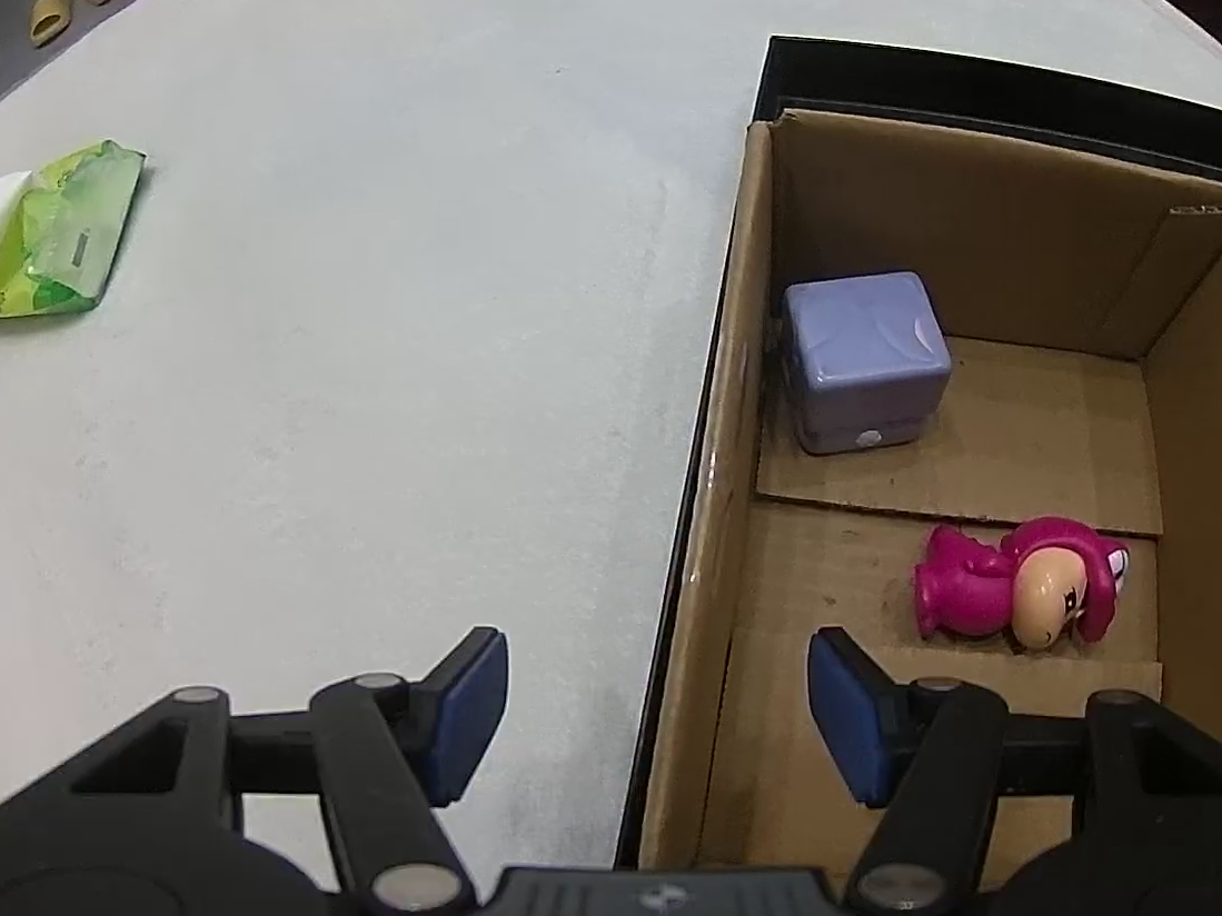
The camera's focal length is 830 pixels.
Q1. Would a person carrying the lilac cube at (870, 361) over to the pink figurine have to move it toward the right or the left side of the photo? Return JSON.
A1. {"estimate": "right"}

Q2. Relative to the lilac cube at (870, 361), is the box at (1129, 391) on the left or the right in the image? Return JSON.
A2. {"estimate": "right"}

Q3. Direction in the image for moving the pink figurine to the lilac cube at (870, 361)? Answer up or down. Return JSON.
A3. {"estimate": "up"}

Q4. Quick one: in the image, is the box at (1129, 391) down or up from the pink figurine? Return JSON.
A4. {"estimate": "up"}

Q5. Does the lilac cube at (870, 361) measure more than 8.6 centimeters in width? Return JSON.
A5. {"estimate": false}

